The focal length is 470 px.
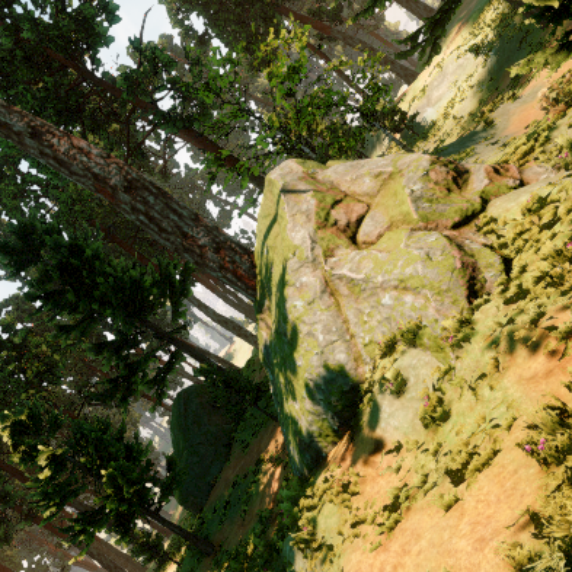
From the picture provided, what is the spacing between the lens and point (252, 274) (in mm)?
16052

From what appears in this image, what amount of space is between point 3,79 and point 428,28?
74.7 feet

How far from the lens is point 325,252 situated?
10.5 meters

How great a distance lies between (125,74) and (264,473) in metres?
19.7

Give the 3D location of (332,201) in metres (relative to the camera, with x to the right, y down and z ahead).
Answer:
(0.99, -1.85, 11.26)

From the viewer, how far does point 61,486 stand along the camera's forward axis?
1413 centimetres

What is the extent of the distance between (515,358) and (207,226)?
1175cm

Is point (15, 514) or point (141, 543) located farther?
point (15, 514)

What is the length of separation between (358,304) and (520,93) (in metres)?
20.0

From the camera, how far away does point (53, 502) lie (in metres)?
13.7

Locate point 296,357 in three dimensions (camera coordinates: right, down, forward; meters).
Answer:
(0.18, 1.64, 10.34)

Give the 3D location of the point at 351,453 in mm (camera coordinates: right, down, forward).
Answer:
(1151, 3050, 8283)

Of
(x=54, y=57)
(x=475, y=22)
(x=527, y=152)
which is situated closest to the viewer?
(x=527, y=152)

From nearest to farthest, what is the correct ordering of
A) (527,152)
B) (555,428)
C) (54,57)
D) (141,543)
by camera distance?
(555,428) < (527,152) < (141,543) < (54,57)

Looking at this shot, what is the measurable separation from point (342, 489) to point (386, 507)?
1.25 meters

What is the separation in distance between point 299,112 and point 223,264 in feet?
32.3

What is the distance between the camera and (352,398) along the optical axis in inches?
362

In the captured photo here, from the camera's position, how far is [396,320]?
8358 mm

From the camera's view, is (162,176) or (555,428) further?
(162,176)

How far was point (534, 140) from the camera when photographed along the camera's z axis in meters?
10.7

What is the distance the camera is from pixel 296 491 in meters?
9.92

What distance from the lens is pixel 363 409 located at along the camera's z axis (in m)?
8.43

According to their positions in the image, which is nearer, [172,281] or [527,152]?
[527,152]
